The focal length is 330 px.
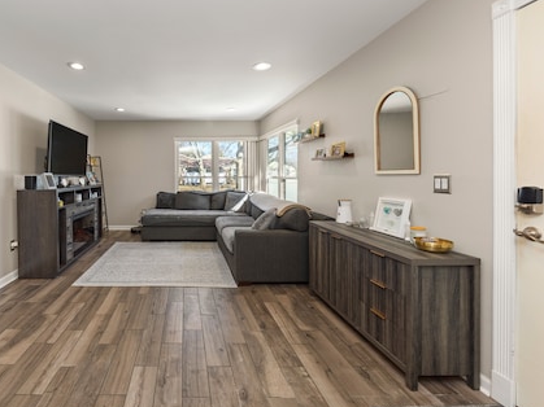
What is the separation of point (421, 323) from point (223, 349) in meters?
1.24

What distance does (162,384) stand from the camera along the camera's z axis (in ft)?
6.12

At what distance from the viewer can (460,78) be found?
2125 millimetres

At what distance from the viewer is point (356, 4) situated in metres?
2.32

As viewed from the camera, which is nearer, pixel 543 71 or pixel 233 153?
pixel 543 71

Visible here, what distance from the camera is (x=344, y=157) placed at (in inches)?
138

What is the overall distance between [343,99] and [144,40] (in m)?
2.11

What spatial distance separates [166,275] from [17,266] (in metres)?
1.80

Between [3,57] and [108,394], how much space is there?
332cm

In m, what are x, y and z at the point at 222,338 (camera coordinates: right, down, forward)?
(-0.39, 0.99, 2.44)

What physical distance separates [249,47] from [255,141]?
4296 millimetres

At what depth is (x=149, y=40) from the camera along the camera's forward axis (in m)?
2.63

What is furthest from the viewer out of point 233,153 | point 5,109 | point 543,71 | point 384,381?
point 233,153

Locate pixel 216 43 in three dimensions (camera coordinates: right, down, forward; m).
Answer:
(-0.52, -1.45, 2.80)

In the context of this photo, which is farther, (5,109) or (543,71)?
(5,109)

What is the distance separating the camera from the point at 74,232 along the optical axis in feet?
15.0

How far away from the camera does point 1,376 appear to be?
179 centimetres

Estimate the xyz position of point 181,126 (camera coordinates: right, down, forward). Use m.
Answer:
(-2.05, -1.73, 6.88)

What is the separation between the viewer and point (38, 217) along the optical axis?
3.53m

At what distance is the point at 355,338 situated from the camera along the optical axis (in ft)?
8.51

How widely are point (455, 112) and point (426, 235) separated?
0.85m

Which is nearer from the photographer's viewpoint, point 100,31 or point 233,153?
point 100,31

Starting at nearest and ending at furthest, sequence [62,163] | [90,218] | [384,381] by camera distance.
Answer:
[384,381], [62,163], [90,218]
